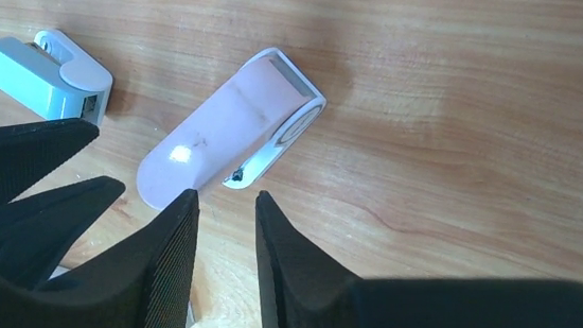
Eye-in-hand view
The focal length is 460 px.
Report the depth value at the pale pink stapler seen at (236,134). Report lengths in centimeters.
approximately 15.1 centimeters
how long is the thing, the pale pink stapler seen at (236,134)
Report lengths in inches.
approximately 2.7 inches
